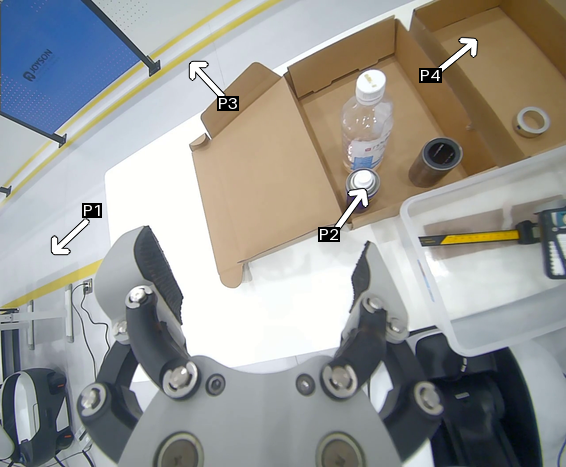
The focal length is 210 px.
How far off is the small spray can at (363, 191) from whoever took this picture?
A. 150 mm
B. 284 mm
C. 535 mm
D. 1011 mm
B
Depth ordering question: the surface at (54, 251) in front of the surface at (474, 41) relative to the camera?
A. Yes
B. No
B
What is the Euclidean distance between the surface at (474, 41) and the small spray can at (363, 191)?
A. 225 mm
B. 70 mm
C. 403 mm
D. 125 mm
C
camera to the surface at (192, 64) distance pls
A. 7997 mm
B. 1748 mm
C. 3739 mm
B
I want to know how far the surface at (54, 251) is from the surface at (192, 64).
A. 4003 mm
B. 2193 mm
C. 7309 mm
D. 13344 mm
B
